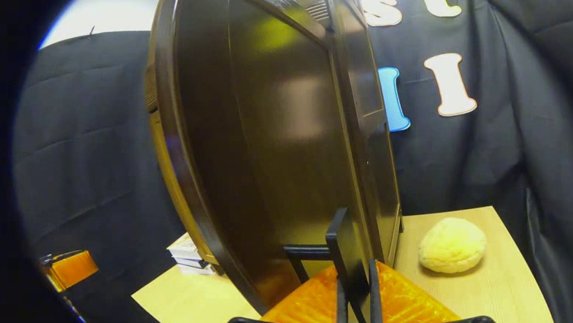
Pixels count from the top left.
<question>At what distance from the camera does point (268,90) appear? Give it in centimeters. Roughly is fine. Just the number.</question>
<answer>16</answer>
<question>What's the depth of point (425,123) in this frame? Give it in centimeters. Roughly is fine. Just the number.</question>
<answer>80</answer>
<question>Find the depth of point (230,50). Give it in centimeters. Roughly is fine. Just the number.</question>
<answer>12</answer>
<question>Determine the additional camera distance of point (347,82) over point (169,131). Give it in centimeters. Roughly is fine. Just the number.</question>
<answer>19</answer>
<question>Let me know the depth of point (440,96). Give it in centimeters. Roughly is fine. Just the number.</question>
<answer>75</answer>
